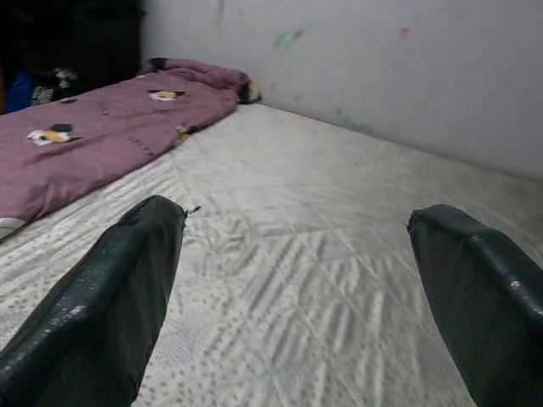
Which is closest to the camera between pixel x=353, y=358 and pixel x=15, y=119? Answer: Pixel x=353, y=358
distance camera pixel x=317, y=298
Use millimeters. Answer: Approx. 608 mm
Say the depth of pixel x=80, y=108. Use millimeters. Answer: Approx. 1090 mm
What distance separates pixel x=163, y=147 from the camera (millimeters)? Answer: Approx. 966 mm
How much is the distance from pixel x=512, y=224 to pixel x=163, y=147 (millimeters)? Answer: Approx. 994 mm
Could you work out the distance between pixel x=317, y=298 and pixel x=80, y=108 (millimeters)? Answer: Approx. 960 mm
